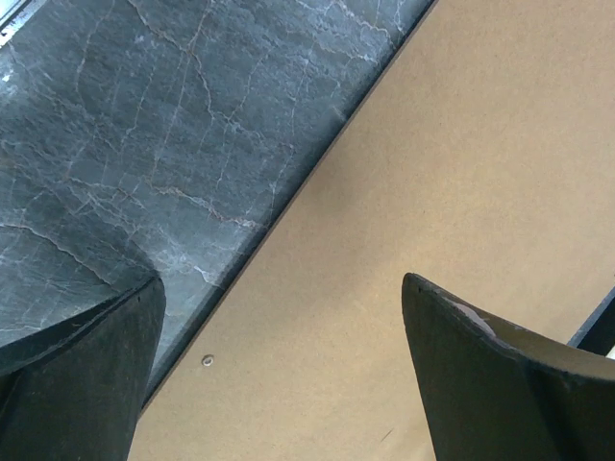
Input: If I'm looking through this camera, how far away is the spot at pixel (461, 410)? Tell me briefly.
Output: Roughly 9.9 cm.
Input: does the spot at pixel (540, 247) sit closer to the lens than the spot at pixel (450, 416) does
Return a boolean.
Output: false
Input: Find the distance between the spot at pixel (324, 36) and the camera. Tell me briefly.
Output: Roughly 14.2 cm.
